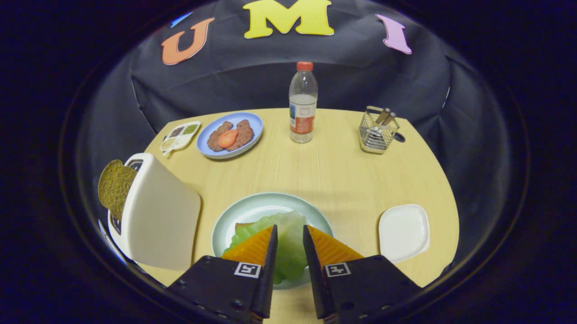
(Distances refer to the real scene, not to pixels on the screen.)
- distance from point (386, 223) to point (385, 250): 6.7 centimeters
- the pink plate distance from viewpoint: not in view
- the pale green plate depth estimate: 23.2 centimeters
